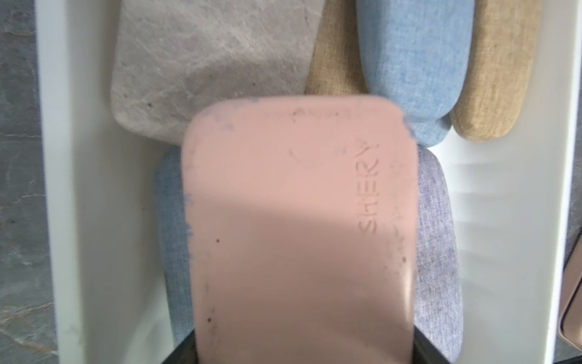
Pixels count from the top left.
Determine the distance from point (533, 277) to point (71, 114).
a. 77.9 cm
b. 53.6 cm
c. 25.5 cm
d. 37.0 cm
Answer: c. 25.5 cm
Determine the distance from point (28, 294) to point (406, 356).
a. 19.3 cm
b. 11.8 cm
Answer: a. 19.3 cm
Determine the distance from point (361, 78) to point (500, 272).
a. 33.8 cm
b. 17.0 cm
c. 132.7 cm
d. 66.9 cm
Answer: b. 17.0 cm
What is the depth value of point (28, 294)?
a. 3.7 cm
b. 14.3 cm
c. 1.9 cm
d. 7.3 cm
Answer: b. 14.3 cm
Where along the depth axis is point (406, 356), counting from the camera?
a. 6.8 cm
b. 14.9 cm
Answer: a. 6.8 cm
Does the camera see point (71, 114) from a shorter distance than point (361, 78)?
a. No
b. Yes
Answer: b. Yes
